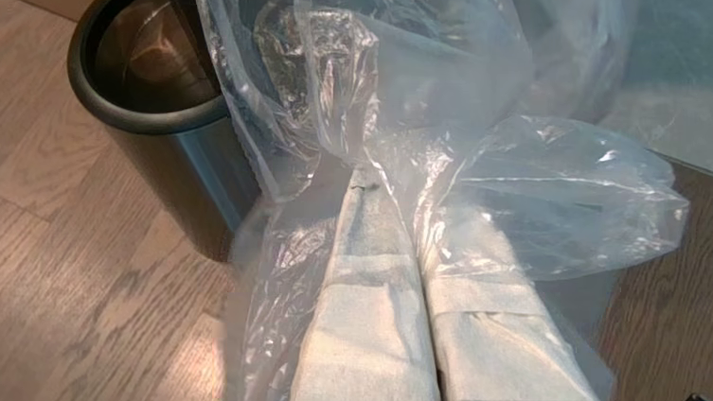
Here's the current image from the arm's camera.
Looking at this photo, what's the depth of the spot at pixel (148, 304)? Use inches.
~30.2 inches.

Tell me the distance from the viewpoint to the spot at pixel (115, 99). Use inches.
~22.3 inches.

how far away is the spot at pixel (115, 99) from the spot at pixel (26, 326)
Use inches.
~14.7 inches.

